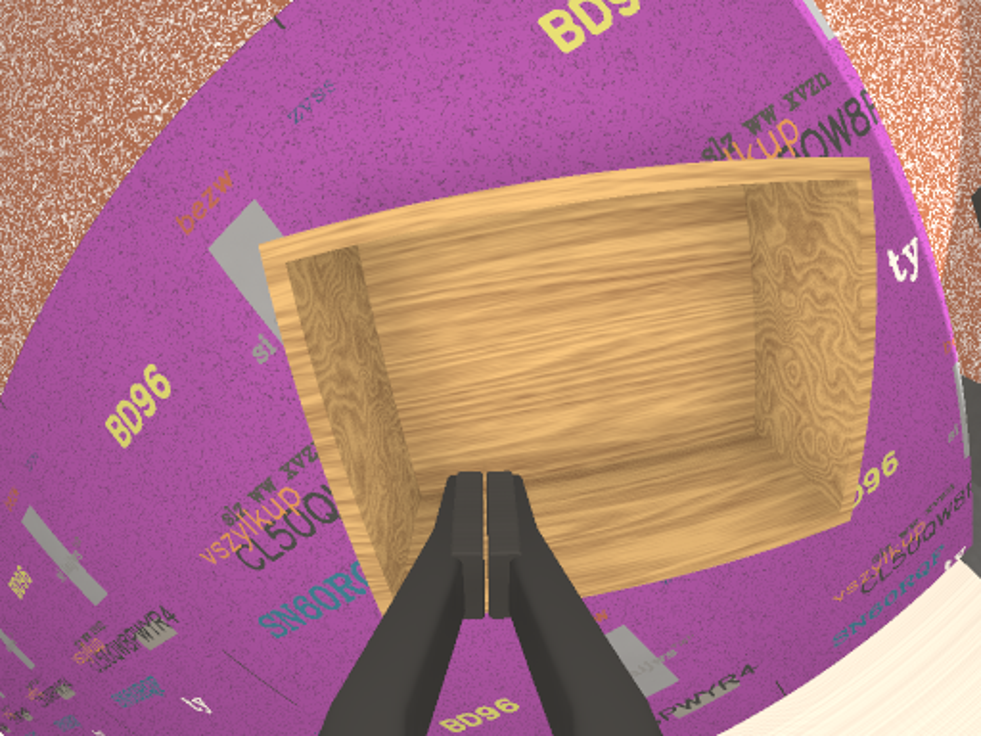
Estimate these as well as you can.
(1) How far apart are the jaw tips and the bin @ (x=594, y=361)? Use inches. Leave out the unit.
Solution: 4.6
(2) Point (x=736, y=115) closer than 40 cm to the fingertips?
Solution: Yes
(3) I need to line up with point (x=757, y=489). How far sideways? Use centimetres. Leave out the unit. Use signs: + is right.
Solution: 12.7
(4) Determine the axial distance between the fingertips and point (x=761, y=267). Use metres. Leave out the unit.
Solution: 0.093
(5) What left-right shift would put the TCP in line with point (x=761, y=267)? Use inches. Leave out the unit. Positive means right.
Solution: 5.4
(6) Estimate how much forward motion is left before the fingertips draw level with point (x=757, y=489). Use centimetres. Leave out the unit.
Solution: 4.9
